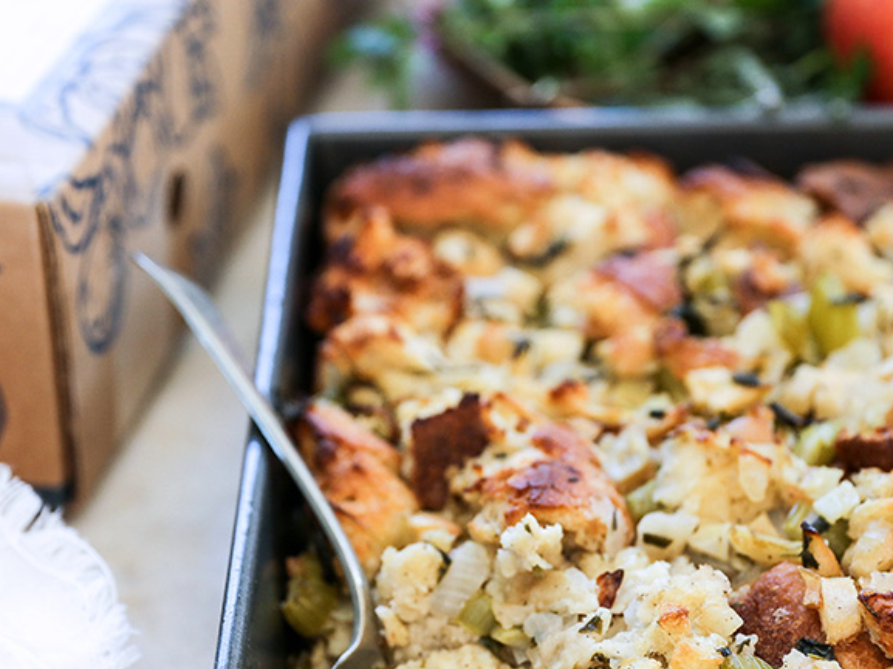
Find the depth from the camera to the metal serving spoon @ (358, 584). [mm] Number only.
579
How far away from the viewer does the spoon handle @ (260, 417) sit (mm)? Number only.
600
